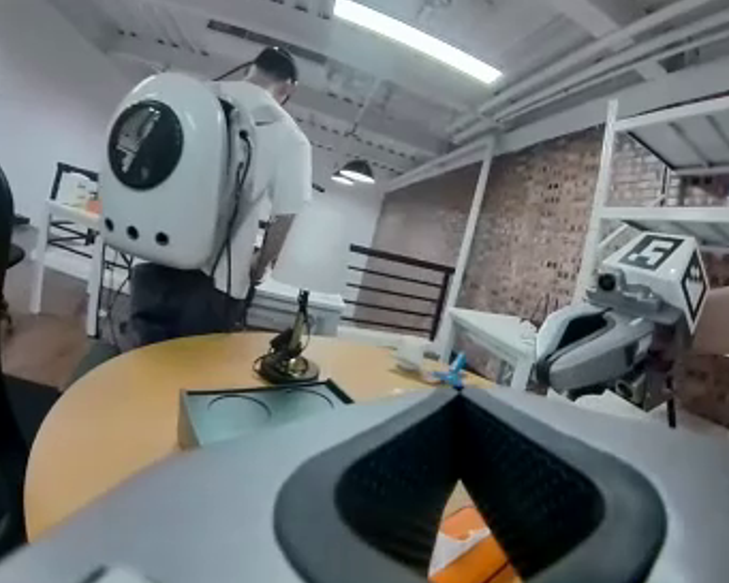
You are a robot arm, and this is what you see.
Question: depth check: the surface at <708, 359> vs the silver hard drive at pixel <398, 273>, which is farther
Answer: not in frame

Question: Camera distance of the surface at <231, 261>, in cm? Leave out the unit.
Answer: 93.4

